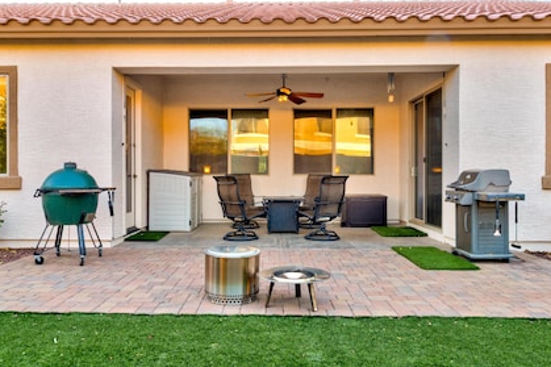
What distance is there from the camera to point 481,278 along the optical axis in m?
4.76

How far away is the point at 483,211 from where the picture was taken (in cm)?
555

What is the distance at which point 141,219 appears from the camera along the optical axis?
8483 mm

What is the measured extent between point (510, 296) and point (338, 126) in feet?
20.8

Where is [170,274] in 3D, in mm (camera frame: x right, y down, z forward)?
(-1203, 1041, 4925)

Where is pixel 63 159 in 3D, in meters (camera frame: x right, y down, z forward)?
(-3.28, -0.37, 6.71)

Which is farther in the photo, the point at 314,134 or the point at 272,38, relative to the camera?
the point at 314,134

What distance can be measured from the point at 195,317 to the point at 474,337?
6.99ft

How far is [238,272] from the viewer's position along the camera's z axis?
3789mm

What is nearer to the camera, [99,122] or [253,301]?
[253,301]

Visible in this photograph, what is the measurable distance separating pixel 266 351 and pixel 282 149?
24.1 ft

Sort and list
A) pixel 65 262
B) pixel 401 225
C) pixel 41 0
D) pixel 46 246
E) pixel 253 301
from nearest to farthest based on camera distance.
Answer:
pixel 253 301 → pixel 65 262 → pixel 46 246 → pixel 401 225 → pixel 41 0

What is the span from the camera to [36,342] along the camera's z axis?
2.97 m

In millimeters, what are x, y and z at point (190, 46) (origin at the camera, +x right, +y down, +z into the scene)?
(-1332, -2144, 6685)

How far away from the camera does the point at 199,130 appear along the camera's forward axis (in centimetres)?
1002

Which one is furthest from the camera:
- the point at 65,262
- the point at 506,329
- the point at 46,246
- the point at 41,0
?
the point at 41,0

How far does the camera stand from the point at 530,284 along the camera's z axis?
4.48m

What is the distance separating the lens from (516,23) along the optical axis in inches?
237

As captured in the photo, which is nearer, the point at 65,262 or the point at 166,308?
the point at 166,308

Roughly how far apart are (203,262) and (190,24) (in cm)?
352

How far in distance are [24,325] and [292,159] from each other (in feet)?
23.5

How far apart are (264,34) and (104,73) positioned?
2.57 m

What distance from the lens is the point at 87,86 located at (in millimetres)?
6693
